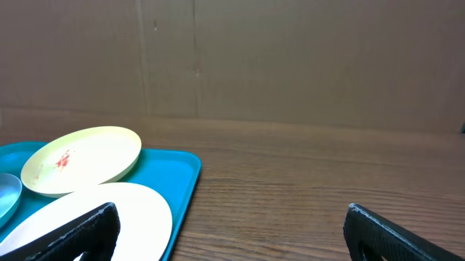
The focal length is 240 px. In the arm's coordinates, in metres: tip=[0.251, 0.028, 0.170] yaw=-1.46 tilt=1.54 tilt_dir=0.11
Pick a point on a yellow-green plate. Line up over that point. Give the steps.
Yellow-green plate: pixel (83, 159)
Going straight down, the gripper lands: below the picture
Gap right in the picture ≈ -0.274 m
Gap up in the picture ≈ 0.296 m
Picture right, in the arm's axes = (cos(yaw), sin(yaw)) = (cos(-1.46), sin(-1.46)) = (0.111, -0.994)
Picture up, in the arm's axes = (-sin(yaw), cos(yaw)) = (0.994, 0.111)
Move = gap right × picture right + gap up × picture up = -0.274 × (0.111, -0.994) + 0.296 × (0.994, 0.111) = (0.264, 0.305) m
New position = tip + move = (0.251, 0.028) + (0.264, 0.305) = (0.515, 0.333) m
Distance to move = √(0.264² + 0.305²) = 0.403 m
Lined up to begin with (within 0.02 m)? 0.403 ≥ 0.02, so no
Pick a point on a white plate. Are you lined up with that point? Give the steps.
White plate: pixel (142, 223)
Going straight down, the gripper lands: below the picture
Gap right in the picture ≈ -0.113 m
Gap up in the picture ≈ 0.149 m
Picture right, in the arm's axes = (cos(yaw), sin(yaw)) = (cos(-1.46), sin(-1.46)) = (0.111, -0.994)
Picture up, in the arm's axes = (-sin(yaw), cos(yaw)) = (0.994, 0.111)
Move = gap right × picture right + gap up × picture up = -0.113 × (0.111, -0.994) + 0.149 × (0.994, 0.111) = (0.136, 0.129) m
New position = tip + move = (0.251, 0.028) + (0.136, 0.129) = (0.387, 0.157) m
Distance to move = √(0.136² + 0.129²) = 0.187 m
Lined up (within 0.02 m)? 0.187 ≥ 0.02, so no
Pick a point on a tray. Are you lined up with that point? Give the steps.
Tray: pixel (168, 167)
Going straight down, the gripper lands: below the picture
Gap right in the picture ≈ -0.113 m
Gap up in the picture ≈ 0.285 m
Picture right, in the arm's axes = (cos(yaw), sin(yaw)) = (cos(-1.46), sin(-1.46)) = (0.111, -0.994)
Picture up, in the arm's axes = (-sin(yaw), cos(yaw)) = (0.994, 0.111)
Move = gap right × picture right + gap up × picture up = -0.113 × (0.111, -0.994) + 0.285 × (0.994, 0.111) = (0.271, 0.144) m
New position = tip + move = (0.251, 0.028) + (0.271, 0.144) = (0.522, 0.172) m
Distance to move = √(0.271² + 0.144²) = 0.307 m
Lined up (within 0.02 m)? 0.307 ≥ 0.02, so no
